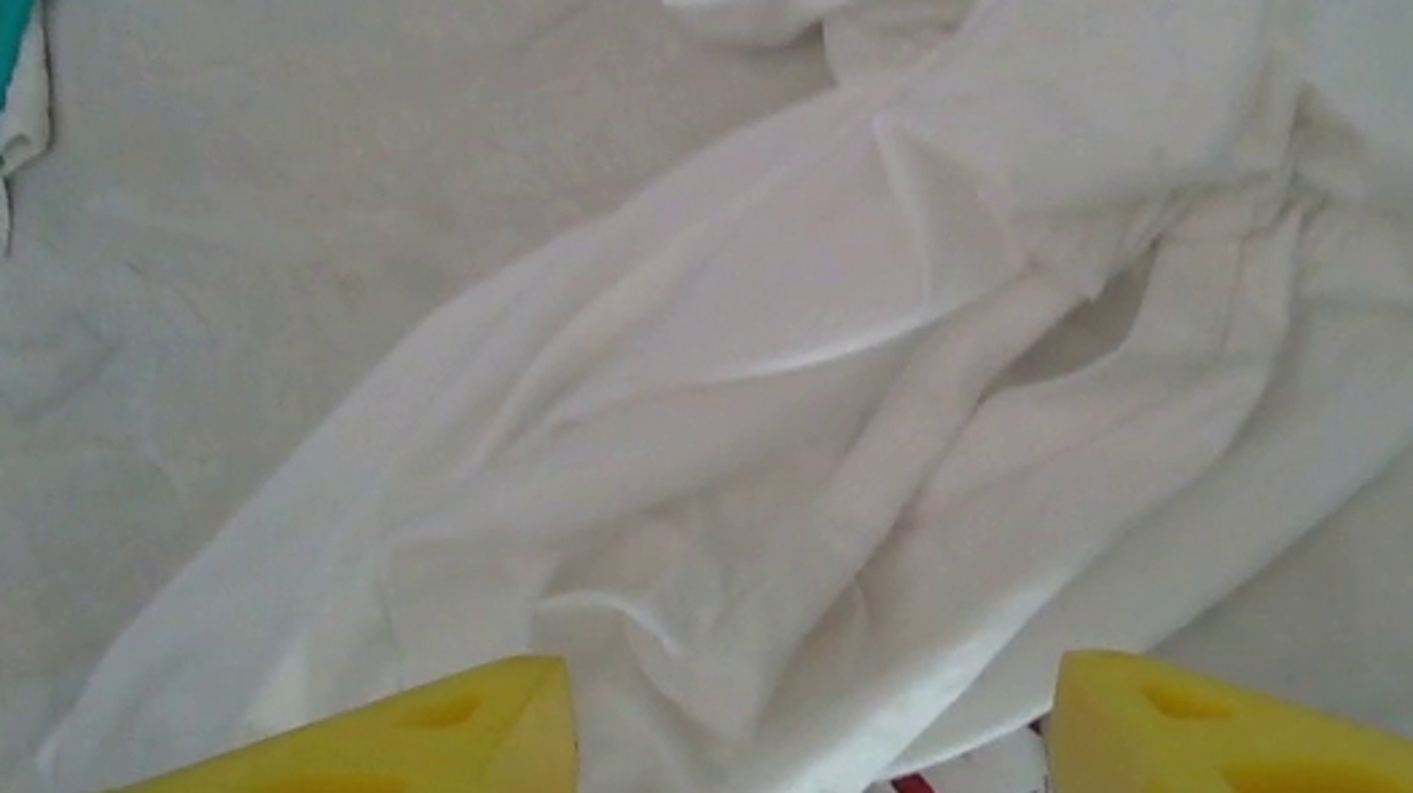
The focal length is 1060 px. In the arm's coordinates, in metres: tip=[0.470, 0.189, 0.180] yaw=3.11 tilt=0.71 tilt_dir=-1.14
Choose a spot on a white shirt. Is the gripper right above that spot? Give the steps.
White shirt: pixel (1075, 149)
Going straight down, the gripper lands at: (1063, 569)
Offset right in the picture ≈ 0.008 m
Offset up in the picture ≈ 0.097 m
Picture right, in the arm's axes = (cos(yaw), sin(yaw)) = (cos(3.11), sin(3.11)) = (-1.000, 0.032)
Picture up, in the arm's axes = (-sin(yaw), cos(yaw)) = (-0.032, -1.000)
Move = offset right * picture right + offset up * picture up = 0.008 * (-1.000, 0.032) + 0.097 * (-0.032, -1.000) = (-0.011, -0.097) m
New position = tip + move = (0.470, 0.189) + (-0.011, -0.097) = (0.459, 0.092) m
Length of the move = sqrt((-0.011)^2 + (-0.097)^2) = 0.098 m
Lined up (within 0.02 m)? 0.098 >= 0.02, so no
